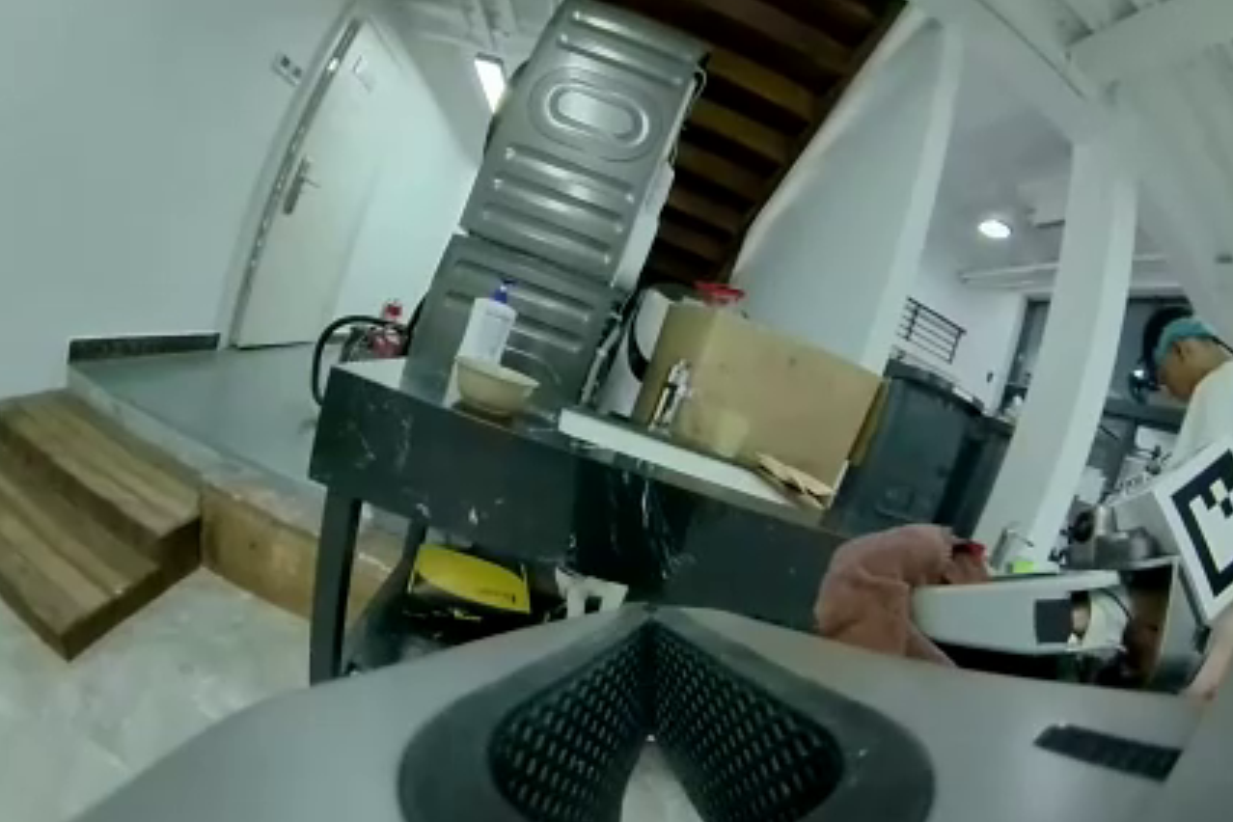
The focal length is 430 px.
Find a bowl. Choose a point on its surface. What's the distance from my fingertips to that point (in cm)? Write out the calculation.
Where the fingertips would meet: pixel (671, 604), depth ≈ 11.0 cm
Bowl: pixel (487, 389), depth ≈ 53.1 cm
Forward = object depth − fingertip depth = 53.1 − 11.0 = 42.1 cm
Right of the fingertips ≈ -20.1 cm
Down from the fingertips ≈ -7.1 cm
Distance = √(forward² + right² + down²) = √(42.1² + (-20.1)² + (-7.1)²) = 47.2 cm
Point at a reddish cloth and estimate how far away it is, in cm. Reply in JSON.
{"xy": [861, 609], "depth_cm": 19.1}
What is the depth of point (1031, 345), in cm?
480.4
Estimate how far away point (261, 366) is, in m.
1.97
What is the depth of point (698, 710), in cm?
8.1
